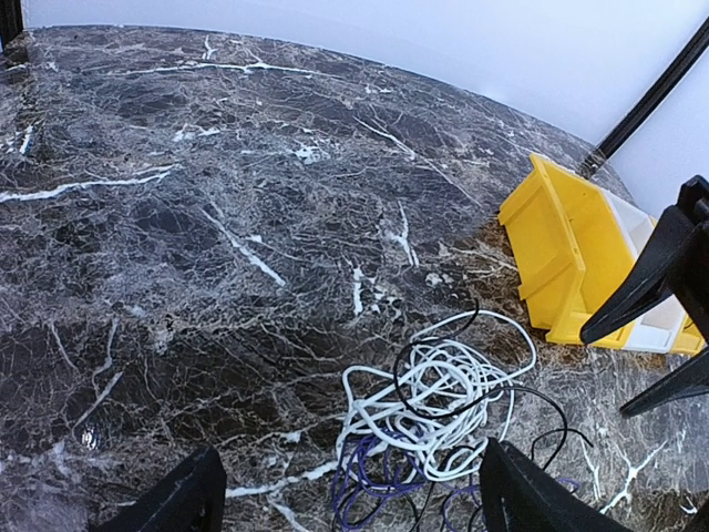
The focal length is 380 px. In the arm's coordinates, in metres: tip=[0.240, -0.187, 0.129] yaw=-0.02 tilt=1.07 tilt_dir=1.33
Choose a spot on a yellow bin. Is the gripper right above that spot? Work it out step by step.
Yellow bin: at (572, 254)
Going straight down, the gripper lands at: (274, 483)
Offset right in the picture ~ 0.207 m
Offset up in the picture ~ 0.152 m
Picture right, in the arm's axes = (cos(yaw), sin(yaw)) = (cos(-0.02), sin(-0.02)) = (1.000, -0.020)
Picture up, in the arm's axes = (-sin(yaw), cos(yaw)) = (0.020, 1.000)
Move = offset right * picture right + offset up * picture up = 0.207 * (1.000, -0.020) + 0.152 * (0.020, 1.000) = (0.210, 0.148) m
New position = tip + move = (0.240, -0.187) + (0.210, 0.148) = (0.450, -0.039) m
Length of the move = sqrt(0.210**2 + 0.148**2) = 0.257 m
Lined up (within 0.02 m)? 0.257 >= 0.02, so no
